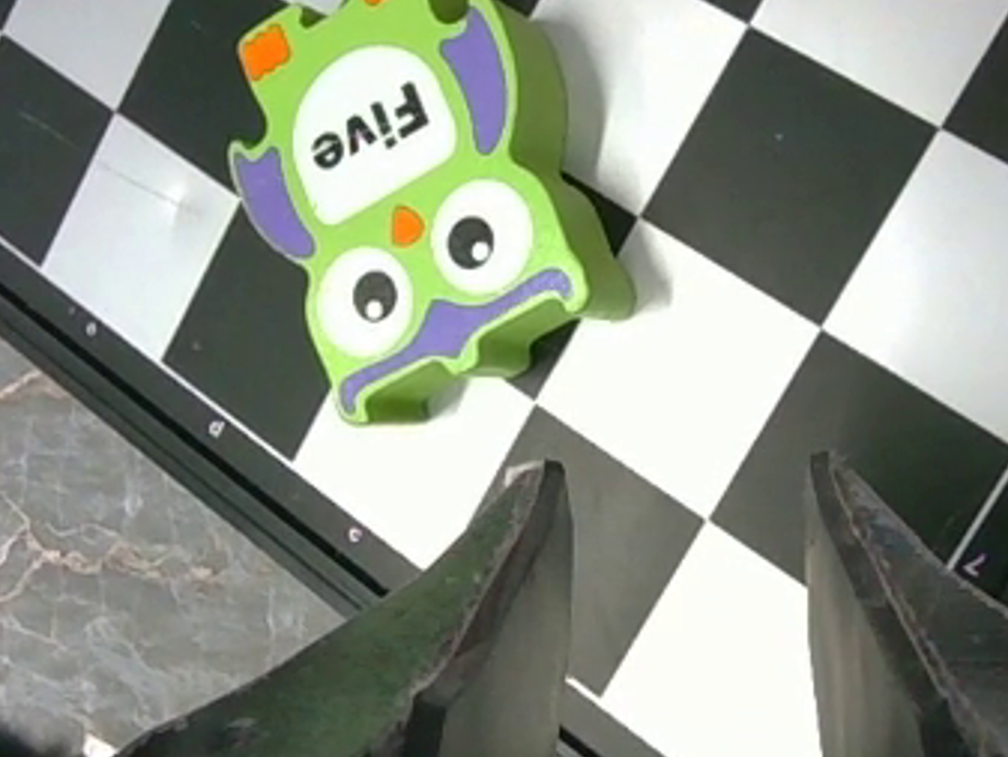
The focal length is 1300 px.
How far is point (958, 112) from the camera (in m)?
0.195
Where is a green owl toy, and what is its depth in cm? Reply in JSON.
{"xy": [411, 195], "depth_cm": 20.4}
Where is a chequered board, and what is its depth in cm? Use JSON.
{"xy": [931, 118], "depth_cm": 19.7}
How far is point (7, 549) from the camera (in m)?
0.301
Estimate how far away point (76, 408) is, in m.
0.297
